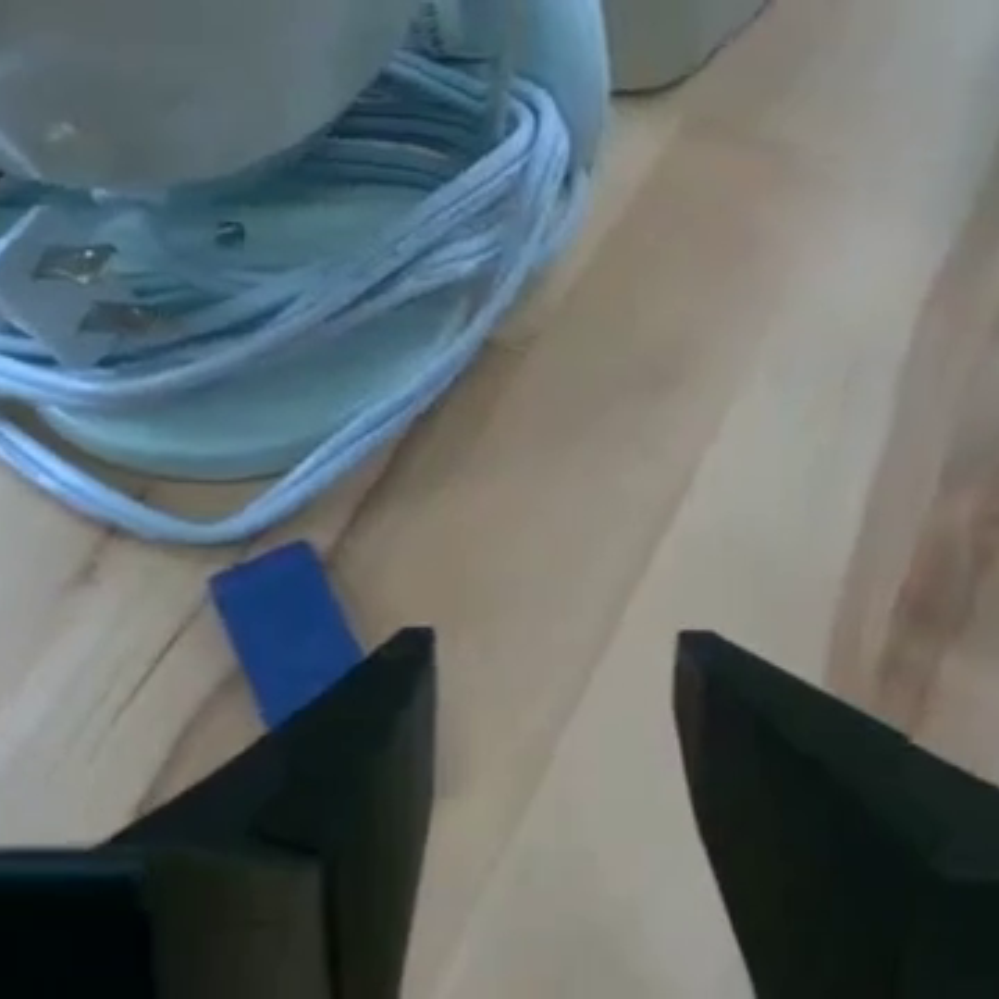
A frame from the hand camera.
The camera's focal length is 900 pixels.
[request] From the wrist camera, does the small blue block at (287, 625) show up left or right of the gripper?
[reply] Easy: left.
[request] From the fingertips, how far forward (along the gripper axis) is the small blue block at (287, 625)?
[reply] Looks like 4.7 centimetres.
